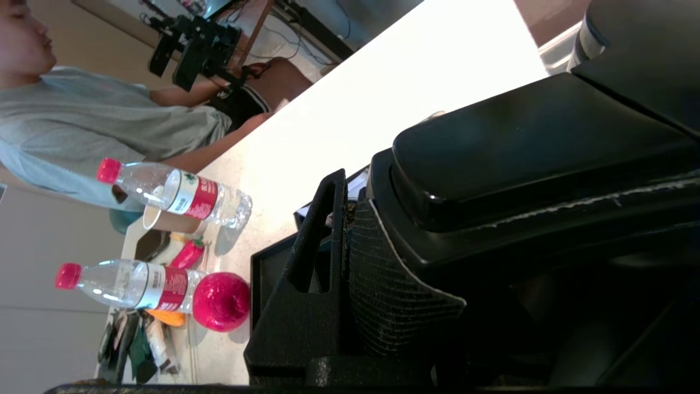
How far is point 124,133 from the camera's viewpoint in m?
0.928

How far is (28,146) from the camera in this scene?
78.6 cm

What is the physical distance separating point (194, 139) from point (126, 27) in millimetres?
2186

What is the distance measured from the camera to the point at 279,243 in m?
0.473

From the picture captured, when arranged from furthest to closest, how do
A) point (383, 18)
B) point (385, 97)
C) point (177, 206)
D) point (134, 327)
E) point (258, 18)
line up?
point (383, 18) → point (258, 18) → point (134, 327) → point (177, 206) → point (385, 97)

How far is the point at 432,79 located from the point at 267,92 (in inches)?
35.58

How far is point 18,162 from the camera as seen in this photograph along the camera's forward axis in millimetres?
803

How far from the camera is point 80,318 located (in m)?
1.641

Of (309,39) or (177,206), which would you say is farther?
(309,39)

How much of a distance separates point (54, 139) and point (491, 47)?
3.067 ft

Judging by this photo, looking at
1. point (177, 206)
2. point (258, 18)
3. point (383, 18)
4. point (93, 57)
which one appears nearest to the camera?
point (177, 206)

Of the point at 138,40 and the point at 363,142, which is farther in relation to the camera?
the point at 138,40

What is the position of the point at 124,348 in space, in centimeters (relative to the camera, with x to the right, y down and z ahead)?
(-46.1, 29.9, 72.3)

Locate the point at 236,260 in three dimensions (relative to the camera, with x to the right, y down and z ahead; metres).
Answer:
(-0.181, 0.092, 0.567)

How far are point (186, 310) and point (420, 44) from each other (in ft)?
1.623

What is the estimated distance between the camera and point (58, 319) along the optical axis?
1583 millimetres

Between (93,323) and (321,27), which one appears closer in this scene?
(321,27)

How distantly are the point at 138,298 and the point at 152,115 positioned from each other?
71.6 centimetres

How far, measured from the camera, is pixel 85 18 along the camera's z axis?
7.864 feet

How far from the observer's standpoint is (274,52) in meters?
1.308

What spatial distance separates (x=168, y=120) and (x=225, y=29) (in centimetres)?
31.1

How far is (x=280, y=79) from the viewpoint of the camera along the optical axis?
1219 mm

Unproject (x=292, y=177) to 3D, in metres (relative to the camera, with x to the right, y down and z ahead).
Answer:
(-0.084, -0.037, 0.523)
